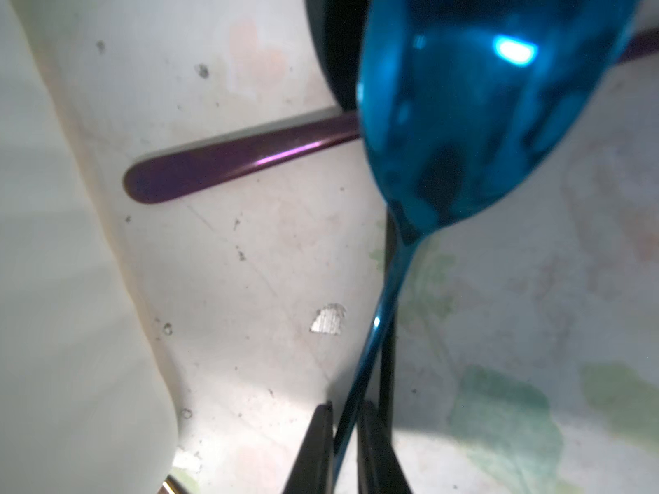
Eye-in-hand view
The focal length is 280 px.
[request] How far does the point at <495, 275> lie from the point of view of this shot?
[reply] It's roughly 7.3 cm from the lens.
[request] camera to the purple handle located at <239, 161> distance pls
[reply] The purple handle located at <239, 161> sits about 7.6 cm away.
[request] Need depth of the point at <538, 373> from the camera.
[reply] About 7.8 cm from the camera.
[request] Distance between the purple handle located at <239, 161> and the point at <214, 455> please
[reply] Somewhere around 10.8 cm.
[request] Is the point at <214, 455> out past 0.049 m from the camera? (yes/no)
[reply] yes
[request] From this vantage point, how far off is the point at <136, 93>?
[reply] Depth: 7.7 cm.
